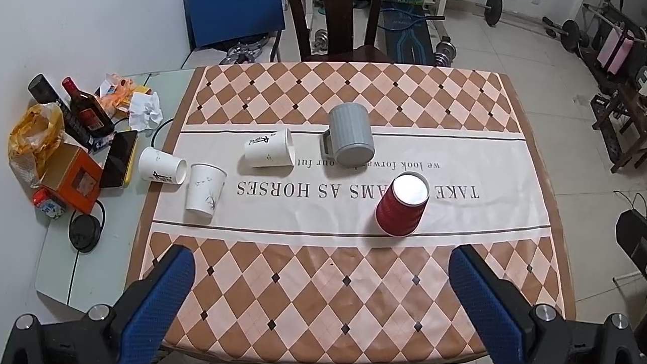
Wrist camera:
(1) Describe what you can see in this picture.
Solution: Your two gripper jaws are in front of a table with a patterned cloth holding white paper cups, a grey mug and a red cup, with a cluttered side surface on the left and a tiled floor with weights in the background.
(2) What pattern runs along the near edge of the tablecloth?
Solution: It has a pattern of brown and pale pink diamonds with small dark diamonds among them.
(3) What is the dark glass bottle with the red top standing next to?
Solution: It is next to an orange and white crumpled wrapper on the side surface at the left.
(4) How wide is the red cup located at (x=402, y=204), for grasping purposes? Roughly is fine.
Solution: 7 centimeters
